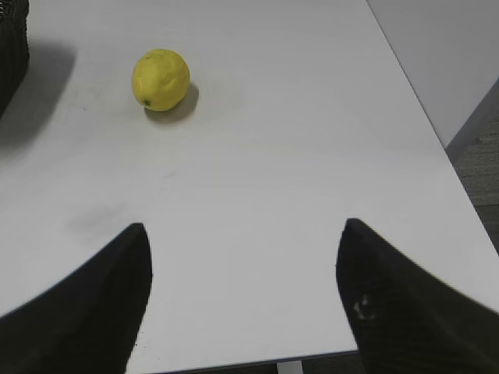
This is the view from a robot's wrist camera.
Does the lemon surpass 0.028 m in width?
Yes.
Give me the range from the camera to the lemon. Report lengths in m.
0.391 m.
